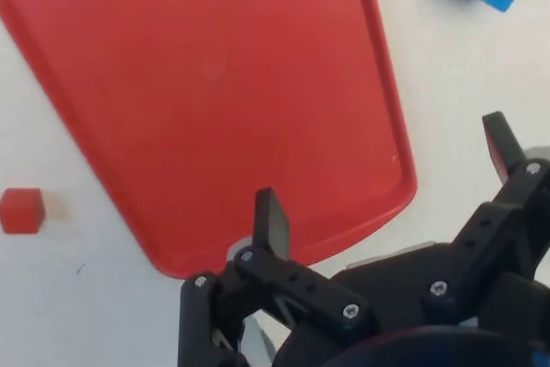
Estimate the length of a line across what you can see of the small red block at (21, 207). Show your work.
Real size ≈ 3.9 cm
Edges: (21, 188), (21, 233)
Size in pixels = 233 − 188 = 45 px
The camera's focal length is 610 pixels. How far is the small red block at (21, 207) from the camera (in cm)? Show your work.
Depth = focal length × real size ÷ size in pixels = 610 × 3.9 ÷ 45 = 52.9 cm
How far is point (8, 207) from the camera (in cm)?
51.0
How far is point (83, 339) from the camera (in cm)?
64.4
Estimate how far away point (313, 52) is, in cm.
47.5
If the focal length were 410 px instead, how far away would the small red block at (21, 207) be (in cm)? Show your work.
Depth = focal length × real size ÷ size in pixels = 410 × 3.9 ÷ 45 = 35.5 cm
